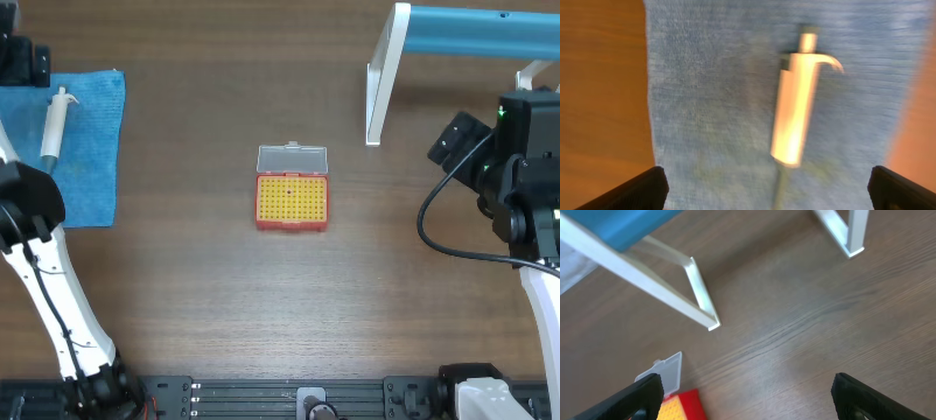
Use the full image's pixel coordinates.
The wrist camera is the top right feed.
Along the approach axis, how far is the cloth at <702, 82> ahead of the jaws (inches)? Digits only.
6
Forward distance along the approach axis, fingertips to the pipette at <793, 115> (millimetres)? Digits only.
117
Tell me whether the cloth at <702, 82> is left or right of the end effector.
left
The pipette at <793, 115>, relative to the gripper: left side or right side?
right
